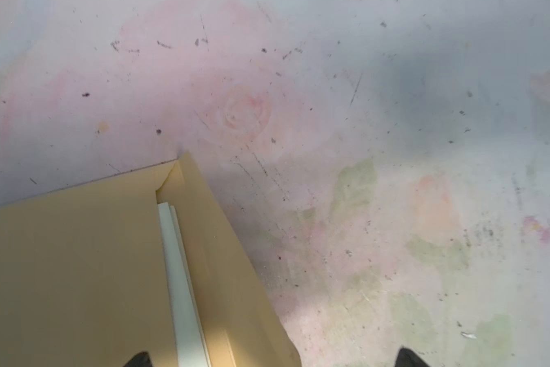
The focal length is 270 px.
<question>If you push the letter at (183, 296) sideways from its left side, as seen from the camera, does it move toward the gripper or away from the gripper?
A) away from the gripper B) toward the gripper</question>
<answer>B</answer>
<question>One statement says the envelope at (72, 275) is right of the image centre; another says it is left. Which should be accepted, the second or the first?
A) the second B) the first</question>
<answer>A</answer>
<question>Counting the letter at (183, 296) and the envelope at (72, 275), how many lie further left in the image than the envelope at (72, 275): none or one?
A) none B) one</question>
<answer>A</answer>
